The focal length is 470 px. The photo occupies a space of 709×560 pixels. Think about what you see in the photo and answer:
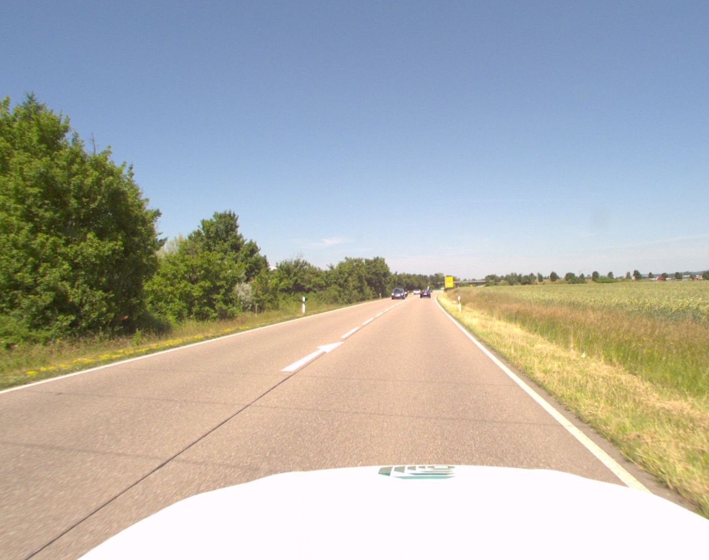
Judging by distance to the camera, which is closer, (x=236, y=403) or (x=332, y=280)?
(x=236, y=403)

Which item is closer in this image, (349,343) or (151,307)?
(349,343)

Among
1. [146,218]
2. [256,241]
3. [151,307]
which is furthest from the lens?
[256,241]

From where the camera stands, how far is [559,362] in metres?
8.75

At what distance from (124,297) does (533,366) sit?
13.7 meters

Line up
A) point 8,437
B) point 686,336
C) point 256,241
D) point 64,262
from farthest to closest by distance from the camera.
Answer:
point 256,241 > point 64,262 > point 686,336 > point 8,437

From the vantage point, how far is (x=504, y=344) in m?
11.4

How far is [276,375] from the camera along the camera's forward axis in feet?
28.4

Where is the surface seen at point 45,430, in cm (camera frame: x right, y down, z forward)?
(-333, 164, 562)

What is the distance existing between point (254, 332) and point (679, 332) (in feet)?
44.8

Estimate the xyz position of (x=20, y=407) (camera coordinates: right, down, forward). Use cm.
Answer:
(-440, 170, 689)

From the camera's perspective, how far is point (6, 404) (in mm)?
7082

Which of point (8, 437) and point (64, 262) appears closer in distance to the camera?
point (8, 437)

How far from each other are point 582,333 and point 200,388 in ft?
29.9

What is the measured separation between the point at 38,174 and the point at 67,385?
340 inches

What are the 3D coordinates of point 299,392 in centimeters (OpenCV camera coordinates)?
(-77, 167, 718)

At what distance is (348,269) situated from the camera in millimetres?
64163

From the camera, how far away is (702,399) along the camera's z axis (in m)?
5.97

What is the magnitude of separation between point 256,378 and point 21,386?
3686 mm

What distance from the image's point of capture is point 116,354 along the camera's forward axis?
12.1 metres

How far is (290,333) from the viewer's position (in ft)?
55.4

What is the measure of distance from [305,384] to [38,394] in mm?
3941

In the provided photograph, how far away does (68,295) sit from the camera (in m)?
14.5
